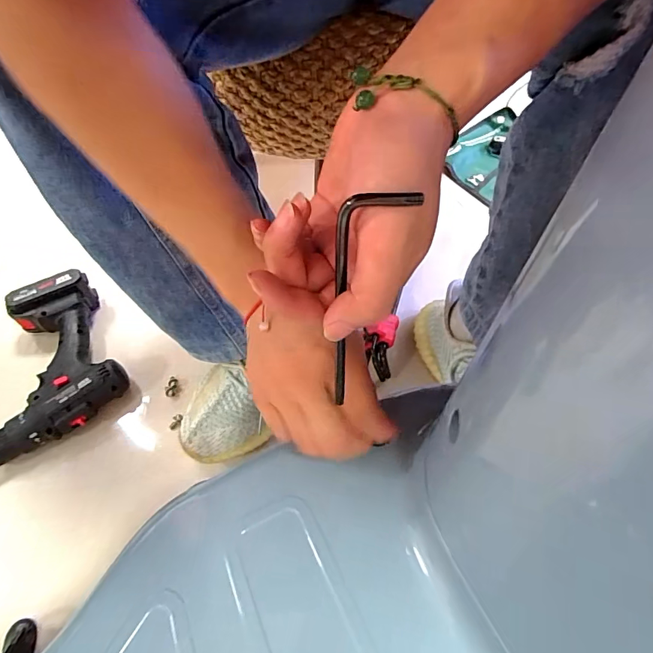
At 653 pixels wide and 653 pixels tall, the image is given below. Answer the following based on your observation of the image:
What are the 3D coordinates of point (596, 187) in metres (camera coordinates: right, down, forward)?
(0.110, -0.058, 0.181)

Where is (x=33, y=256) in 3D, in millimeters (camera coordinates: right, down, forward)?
(-725, -175, 988)

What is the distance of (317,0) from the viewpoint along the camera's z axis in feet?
1.293

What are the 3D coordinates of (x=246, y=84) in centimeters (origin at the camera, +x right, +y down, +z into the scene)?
(-9.5, -28.5, 47.5)

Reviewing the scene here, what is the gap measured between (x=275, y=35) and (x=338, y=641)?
0.470 m

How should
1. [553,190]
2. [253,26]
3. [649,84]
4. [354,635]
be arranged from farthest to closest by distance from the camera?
1. [253,26]
2. [553,190]
3. [354,635]
4. [649,84]

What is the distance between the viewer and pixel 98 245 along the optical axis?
1.158 feet

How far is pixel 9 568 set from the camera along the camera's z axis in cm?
43.3

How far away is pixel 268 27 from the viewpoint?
37.5cm

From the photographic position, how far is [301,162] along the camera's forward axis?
0.680 m

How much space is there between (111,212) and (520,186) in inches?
13.09

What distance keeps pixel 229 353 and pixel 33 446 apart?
10.53 inches

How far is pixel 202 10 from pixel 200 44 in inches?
1.66

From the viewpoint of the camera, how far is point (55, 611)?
0.420m

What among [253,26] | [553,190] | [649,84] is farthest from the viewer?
[253,26]

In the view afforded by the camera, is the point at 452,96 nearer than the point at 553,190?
Yes

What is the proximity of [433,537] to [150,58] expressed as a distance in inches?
12.34

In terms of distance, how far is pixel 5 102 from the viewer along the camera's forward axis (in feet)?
0.875

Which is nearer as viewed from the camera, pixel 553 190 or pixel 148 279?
pixel 553 190

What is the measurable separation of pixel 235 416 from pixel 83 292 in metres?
0.298

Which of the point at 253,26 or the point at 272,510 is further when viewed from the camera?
the point at 253,26

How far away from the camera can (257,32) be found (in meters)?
0.368

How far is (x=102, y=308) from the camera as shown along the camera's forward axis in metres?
0.613
